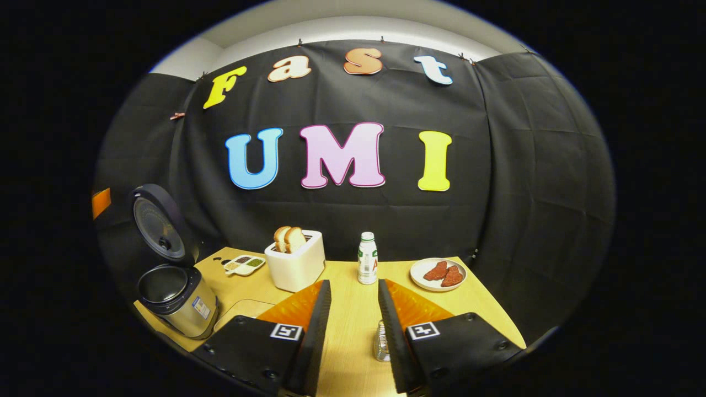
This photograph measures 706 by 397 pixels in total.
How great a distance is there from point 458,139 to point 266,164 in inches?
36.23

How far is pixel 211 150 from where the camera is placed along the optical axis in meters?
0.679

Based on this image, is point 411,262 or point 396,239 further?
point 396,239

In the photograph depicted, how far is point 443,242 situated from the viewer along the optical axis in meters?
0.794

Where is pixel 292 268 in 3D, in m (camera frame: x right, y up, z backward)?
(-0.179, -0.212, -0.453)

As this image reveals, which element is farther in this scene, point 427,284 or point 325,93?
point 325,93

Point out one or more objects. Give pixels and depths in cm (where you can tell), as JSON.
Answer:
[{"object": "wooden table", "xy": [485, 309]}, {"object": "divided condiment dish", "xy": [244, 264], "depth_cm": 59.1}, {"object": "white toaster", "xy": [296, 259], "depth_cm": 45.6}, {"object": "cooker", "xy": [176, 303]}, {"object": "wire chopstick holder", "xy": [382, 342]}, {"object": "small bottle", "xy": [367, 266], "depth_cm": 51.9}]

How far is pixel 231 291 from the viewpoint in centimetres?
41.3

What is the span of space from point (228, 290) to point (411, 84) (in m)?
1.263

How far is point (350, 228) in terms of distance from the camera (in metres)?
0.781

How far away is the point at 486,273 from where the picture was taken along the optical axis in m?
0.706

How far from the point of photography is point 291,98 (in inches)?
26.54

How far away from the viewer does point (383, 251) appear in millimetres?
798

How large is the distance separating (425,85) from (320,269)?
1.077 metres

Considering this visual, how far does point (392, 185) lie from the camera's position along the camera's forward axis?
747mm

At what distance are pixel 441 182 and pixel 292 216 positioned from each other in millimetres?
710

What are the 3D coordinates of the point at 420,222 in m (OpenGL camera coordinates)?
(0.299, -0.103, -0.775)
